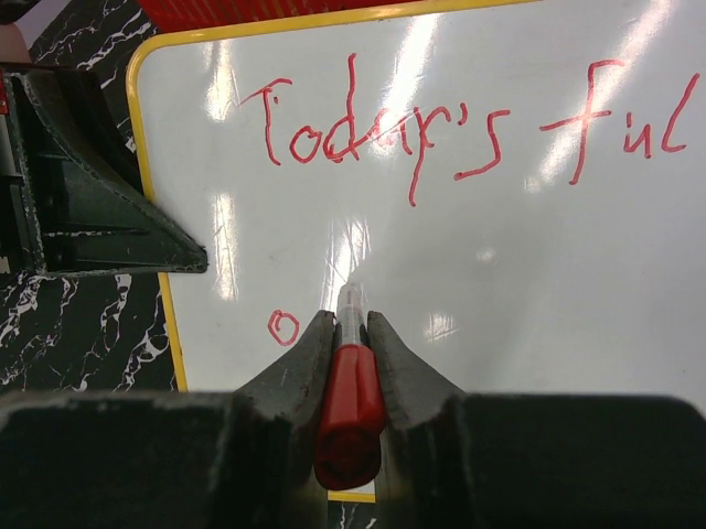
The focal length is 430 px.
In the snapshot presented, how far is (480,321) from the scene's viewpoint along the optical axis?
0.236 m

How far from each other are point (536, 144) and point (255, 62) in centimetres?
15.2

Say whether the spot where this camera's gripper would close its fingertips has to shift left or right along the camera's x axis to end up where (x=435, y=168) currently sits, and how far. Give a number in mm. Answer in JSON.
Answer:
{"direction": "right", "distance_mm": 42}

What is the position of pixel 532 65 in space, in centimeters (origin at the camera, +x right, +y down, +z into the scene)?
(8.4, -9.7, 20.5)

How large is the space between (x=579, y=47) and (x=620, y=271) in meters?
0.111

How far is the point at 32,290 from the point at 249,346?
27.8 cm

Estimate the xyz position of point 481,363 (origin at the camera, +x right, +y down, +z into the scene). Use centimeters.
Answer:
(6.9, 5.2, 24.0)

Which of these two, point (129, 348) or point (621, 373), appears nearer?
point (621, 373)

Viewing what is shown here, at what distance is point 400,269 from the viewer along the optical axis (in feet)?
0.779

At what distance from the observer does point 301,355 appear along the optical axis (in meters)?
0.105

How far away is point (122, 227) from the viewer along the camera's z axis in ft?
0.778

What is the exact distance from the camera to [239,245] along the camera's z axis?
25.0 centimetres

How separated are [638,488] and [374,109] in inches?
8.51

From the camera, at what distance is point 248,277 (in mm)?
253

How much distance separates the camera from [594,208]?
216 millimetres

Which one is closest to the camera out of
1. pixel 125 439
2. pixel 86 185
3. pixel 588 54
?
pixel 125 439

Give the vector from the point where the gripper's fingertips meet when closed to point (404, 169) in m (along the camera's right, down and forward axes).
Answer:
(0.026, -0.072, 0.077)

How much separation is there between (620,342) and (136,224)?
270 mm

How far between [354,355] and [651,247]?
18.7 centimetres

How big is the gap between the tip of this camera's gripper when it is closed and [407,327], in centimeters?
10.0

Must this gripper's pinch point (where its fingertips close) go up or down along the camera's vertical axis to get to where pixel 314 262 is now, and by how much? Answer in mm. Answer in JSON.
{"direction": "up", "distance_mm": 23}

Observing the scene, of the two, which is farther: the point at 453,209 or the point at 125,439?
the point at 453,209

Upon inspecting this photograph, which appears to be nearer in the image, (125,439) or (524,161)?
(125,439)

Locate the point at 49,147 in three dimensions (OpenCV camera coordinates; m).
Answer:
(-0.152, -0.060, 0.211)

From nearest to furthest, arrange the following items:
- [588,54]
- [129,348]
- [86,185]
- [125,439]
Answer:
[125,439] → [588,54] → [86,185] → [129,348]

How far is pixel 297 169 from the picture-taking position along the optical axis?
236 mm

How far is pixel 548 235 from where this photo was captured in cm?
22.2
